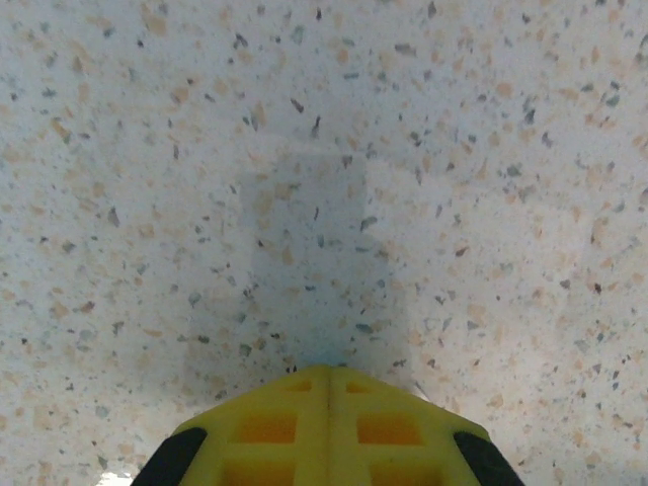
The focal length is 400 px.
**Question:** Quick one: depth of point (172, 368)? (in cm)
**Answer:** 9.4 centimetres

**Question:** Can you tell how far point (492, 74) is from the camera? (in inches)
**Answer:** 3.6 inches

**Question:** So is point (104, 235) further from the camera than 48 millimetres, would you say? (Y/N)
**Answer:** Y

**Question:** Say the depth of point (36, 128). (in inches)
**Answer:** 3.4 inches

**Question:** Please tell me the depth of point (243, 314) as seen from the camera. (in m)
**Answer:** 0.094 metres

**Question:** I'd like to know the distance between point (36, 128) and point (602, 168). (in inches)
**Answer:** 5.2 inches

